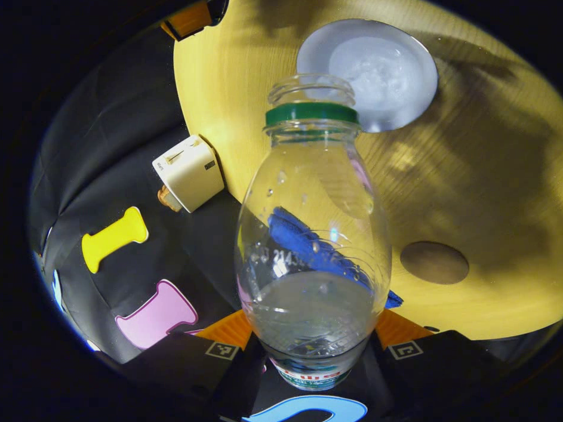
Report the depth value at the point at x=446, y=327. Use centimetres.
I'd estimate 20.6 centimetres.
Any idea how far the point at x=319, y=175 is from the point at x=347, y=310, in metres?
Straight line: 0.062 metres.
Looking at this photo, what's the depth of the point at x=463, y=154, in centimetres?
Looks like 7.9 centimetres.
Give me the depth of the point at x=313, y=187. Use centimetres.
Depth: 6.6 centimetres.
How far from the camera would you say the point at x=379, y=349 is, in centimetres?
Roughly 5.8 centimetres from the viewpoint.
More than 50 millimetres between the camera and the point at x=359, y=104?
Yes
